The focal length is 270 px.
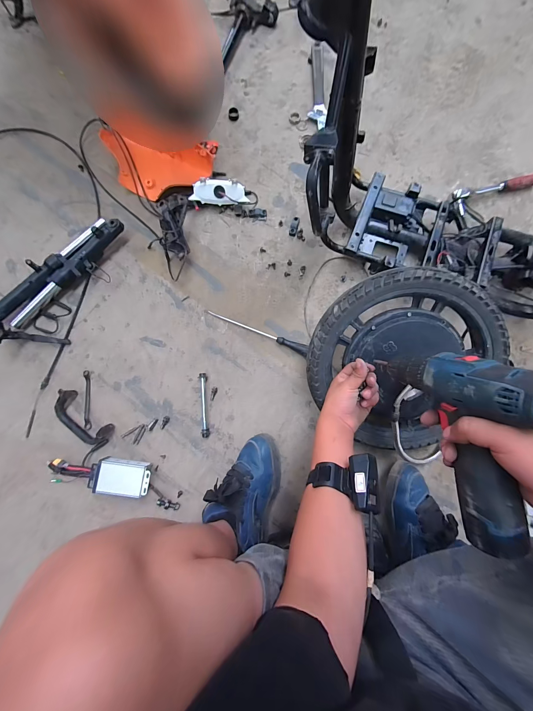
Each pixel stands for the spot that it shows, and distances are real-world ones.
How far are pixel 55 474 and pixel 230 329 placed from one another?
20.20 inches

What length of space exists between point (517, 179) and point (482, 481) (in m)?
0.855

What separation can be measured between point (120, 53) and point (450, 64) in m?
0.893

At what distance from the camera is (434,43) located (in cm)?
79.2

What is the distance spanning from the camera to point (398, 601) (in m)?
0.351

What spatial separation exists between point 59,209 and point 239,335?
0.606 m

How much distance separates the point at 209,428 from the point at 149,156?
73.4 cm

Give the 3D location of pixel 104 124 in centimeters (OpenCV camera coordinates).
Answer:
(-42.6, -60.5, 70.1)

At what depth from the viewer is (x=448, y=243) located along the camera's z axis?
2.154 feet

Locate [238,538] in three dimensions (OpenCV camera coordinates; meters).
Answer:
(-0.049, 0.324, 0.474)

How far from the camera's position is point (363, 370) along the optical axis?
1.459 feet

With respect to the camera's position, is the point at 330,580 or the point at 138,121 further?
the point at 138,121

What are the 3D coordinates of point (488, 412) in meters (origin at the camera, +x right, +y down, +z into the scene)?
(0.210, 0.054, 0.253)

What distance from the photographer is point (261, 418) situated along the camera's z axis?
0.644 m

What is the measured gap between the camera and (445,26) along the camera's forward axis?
79.6 cm

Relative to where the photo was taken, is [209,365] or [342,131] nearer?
[342,131]

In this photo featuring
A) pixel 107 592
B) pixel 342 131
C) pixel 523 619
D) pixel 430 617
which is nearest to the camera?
pixel 107 592

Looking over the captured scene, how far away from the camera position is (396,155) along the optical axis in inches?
29.25

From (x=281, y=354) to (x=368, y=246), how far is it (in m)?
0.352

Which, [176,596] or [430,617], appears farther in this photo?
[430,617]

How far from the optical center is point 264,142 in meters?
0.751

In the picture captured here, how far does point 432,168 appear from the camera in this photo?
29.15 inches

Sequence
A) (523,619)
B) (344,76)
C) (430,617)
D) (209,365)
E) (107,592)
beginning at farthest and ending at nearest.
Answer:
(209,365) → (344,76) → (430,617) → (523,619) → (107,592)
